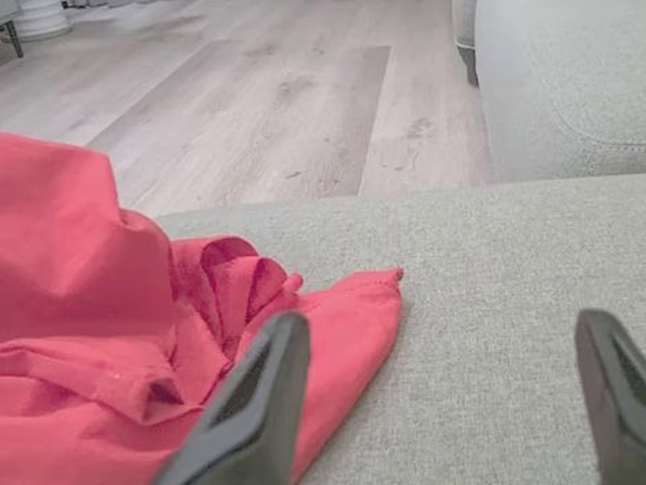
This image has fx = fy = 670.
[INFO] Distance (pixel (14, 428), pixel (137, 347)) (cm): 5
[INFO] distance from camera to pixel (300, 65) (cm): 228
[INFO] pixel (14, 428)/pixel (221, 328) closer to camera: pixel (14, 428)
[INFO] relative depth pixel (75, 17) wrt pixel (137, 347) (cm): 339
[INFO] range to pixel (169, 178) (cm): 156
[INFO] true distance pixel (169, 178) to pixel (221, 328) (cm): 129
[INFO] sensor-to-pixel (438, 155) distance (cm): 146
